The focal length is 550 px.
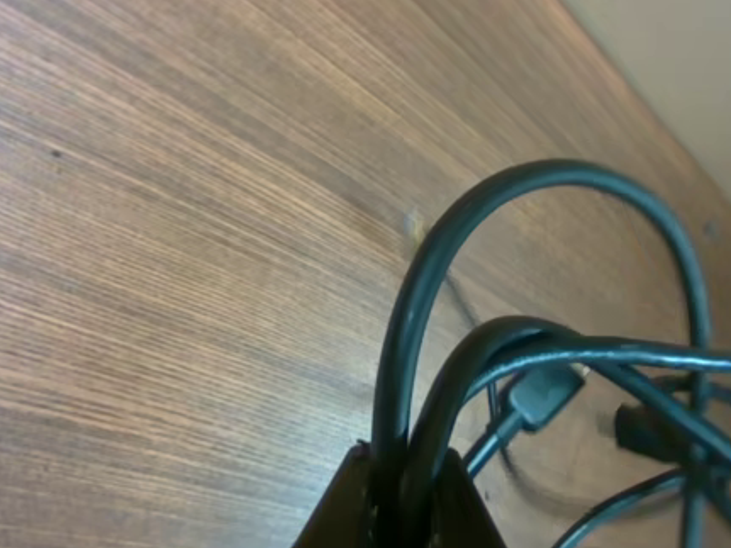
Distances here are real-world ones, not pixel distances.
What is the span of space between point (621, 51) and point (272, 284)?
35.6 centimetres

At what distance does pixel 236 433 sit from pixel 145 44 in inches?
7.57

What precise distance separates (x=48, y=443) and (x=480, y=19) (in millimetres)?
351

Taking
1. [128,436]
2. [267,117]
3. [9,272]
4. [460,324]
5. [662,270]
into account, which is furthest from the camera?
[662,270]

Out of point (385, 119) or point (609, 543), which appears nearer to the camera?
point (385, 119)

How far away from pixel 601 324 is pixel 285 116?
317mm

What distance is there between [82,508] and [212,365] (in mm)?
82

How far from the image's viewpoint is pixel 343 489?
7.5cm

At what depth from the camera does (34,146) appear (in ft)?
0.78

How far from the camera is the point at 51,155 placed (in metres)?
0.24

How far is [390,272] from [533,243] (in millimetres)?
132

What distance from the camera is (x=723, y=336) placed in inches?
22.79

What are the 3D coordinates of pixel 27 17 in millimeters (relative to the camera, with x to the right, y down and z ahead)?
(-138, -105, 236)

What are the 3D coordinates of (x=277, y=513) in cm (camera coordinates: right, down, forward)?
(-4.7, 13.0, 29.9)

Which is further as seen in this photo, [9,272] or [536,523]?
[536,523]

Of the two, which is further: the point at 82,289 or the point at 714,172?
the point at 714,172

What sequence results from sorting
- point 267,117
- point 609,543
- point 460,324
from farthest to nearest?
point 609,543 > point 460,324 > point 267,117

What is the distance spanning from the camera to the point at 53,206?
0.795ft

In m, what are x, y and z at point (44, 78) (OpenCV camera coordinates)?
(-0.133, -0.082, 0.240)

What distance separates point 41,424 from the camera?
0.24 meters

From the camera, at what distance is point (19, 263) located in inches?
9.29

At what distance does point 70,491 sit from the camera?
247 millimetres

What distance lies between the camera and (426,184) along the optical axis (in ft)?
1.15
